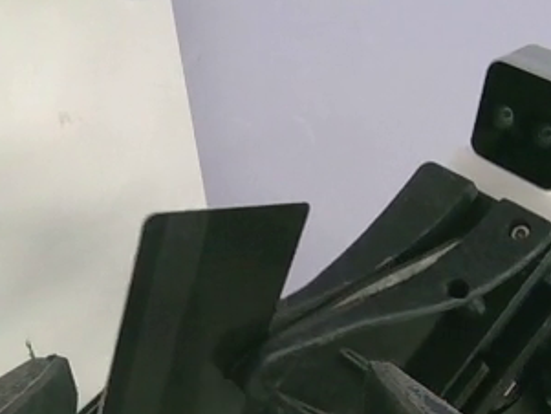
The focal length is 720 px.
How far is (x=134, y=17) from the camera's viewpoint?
684 mm

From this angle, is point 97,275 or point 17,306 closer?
point 17,306

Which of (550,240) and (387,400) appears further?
(550,240)

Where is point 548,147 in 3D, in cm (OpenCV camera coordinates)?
(9.9, -2.1, 27.0)

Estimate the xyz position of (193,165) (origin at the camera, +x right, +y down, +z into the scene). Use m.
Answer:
(-0.090, -0.043, 0.786)

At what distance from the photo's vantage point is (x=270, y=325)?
20.6cm

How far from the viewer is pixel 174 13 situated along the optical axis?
818mm

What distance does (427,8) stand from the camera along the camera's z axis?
76.7cm

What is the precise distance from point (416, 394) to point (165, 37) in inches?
26.82

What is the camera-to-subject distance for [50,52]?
0.526 metres

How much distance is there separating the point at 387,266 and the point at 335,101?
57.1 cm

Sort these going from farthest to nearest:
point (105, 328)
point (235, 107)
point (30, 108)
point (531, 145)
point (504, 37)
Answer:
point (235, 107) → point (504, 37) → point (105, 328) → point (30, 108) → point (531, 145)

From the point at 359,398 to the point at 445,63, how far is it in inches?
23.50

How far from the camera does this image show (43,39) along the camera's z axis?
52.0 centimetres

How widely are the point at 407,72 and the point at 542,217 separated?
1.819 feet

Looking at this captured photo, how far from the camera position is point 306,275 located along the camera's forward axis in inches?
33.33

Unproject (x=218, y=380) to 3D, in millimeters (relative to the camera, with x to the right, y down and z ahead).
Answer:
(-16, 49, 198)

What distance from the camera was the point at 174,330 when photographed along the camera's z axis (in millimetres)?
175

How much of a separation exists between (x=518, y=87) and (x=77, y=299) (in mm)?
355

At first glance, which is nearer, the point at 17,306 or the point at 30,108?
the point at 17,306

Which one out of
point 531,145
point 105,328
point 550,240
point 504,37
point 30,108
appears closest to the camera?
point 550,240

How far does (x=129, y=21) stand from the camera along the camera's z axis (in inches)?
26.36

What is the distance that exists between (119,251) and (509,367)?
0.400 meters
